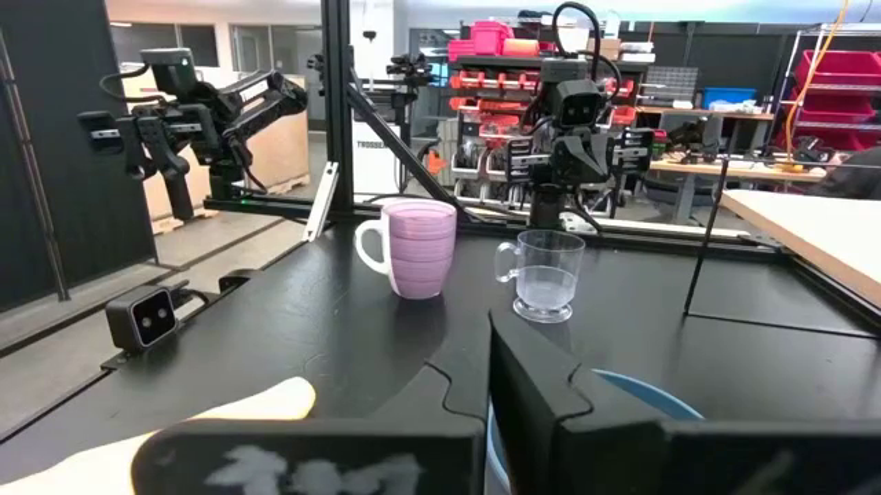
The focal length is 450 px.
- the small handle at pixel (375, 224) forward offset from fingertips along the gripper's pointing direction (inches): 16.0
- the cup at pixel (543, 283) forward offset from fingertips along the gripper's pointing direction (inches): 13.3
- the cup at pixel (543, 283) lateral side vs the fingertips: right
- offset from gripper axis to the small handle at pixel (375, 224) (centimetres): left: 9.2, then down: 10.3
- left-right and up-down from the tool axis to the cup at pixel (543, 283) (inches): right: 3.8, then down: 5.8
